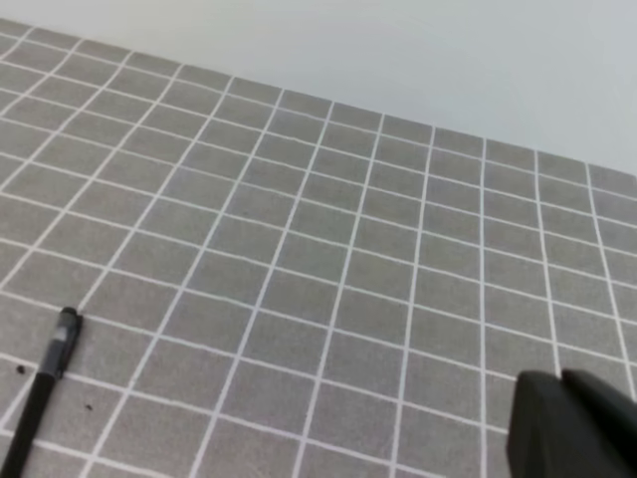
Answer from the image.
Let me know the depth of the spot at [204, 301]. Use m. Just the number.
0.365
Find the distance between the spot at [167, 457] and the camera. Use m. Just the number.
0.291
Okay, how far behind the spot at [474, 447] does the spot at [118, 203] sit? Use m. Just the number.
0.090
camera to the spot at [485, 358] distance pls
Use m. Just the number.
0.369
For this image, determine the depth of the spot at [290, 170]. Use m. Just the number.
0.479
